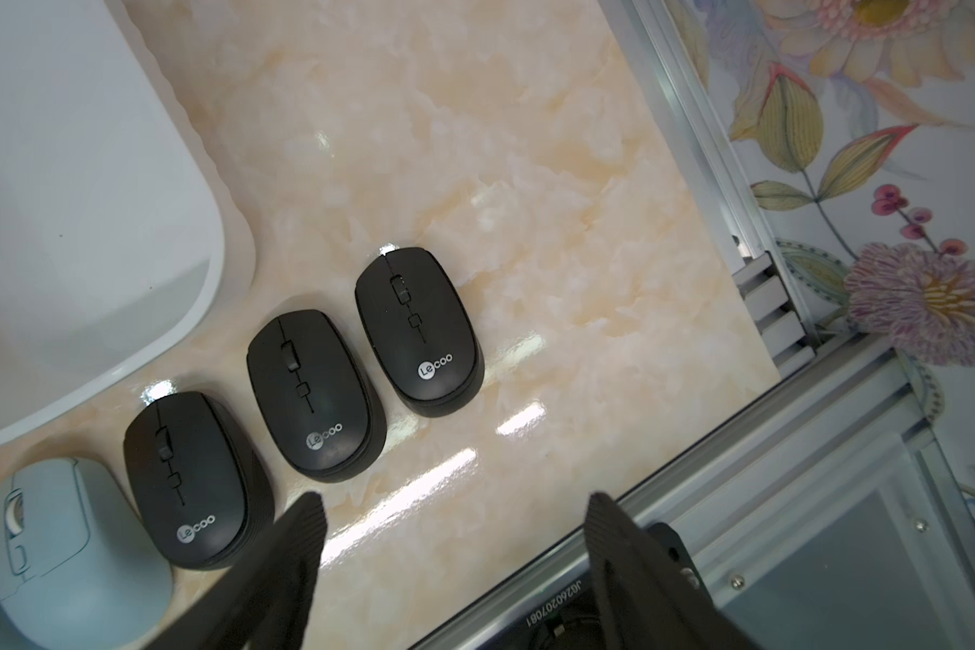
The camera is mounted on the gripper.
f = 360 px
How far in front of the tool tip does the black rail fitting located at column 567, row 614 sit along the gripper's pointing direction, ignoring sideways offset (mm)? Just the number. 73
Is the black rail fitting located at column 567, row 614 located on the left relative to the gripper in this image? No.
in the cam frame, jaws up or down toward the black rail fitting located at column 567, row 614 down
